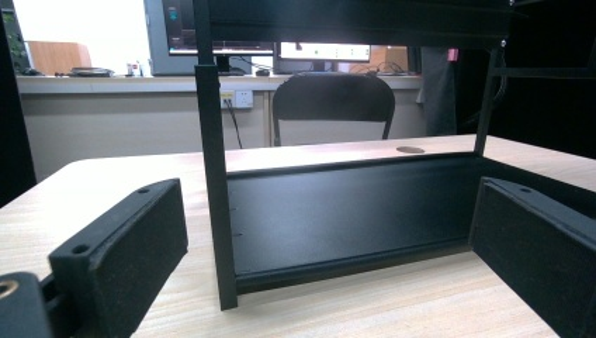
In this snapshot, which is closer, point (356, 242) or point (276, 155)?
point (356, 242)

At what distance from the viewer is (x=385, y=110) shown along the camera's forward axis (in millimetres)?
1073

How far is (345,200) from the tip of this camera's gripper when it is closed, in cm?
18.6

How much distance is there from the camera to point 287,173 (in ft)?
1.192

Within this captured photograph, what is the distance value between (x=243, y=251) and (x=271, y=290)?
3.7 cm

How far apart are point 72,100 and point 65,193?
1213mm

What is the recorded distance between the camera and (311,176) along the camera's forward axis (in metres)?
0.358

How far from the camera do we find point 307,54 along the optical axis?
192.1cm

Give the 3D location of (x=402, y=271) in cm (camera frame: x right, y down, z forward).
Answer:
(7.1, 6.9, 20.8)

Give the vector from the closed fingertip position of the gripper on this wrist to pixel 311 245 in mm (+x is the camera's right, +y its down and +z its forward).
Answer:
(0, 47, 107)

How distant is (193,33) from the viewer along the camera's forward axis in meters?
1.730

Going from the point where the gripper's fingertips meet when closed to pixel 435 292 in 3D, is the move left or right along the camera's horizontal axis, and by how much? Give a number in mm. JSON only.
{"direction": "right", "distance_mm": 75}

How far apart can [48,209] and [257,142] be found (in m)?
1.347

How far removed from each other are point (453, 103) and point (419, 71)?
518 mm

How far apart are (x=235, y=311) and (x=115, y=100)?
147.6 centimetres

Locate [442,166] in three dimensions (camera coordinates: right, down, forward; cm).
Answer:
(18.4, -0.4, 39.0)

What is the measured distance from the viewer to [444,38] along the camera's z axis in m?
0.350

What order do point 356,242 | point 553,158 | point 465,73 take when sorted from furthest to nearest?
point 465,73, point 553,158, point 356,242

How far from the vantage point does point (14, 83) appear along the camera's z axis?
105.7cm

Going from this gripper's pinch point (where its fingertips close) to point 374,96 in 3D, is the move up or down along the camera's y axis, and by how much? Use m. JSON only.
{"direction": "up", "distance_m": 0.257}

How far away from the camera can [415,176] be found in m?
0.357

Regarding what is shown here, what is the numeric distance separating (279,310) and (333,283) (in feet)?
0.134

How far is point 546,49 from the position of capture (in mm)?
1181

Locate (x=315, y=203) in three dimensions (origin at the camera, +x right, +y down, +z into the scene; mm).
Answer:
(16, 32, 288)

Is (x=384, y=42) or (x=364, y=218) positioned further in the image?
(x=384, y=42)

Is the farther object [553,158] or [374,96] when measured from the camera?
[374,96]

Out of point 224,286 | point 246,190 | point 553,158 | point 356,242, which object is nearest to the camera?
point 224,286
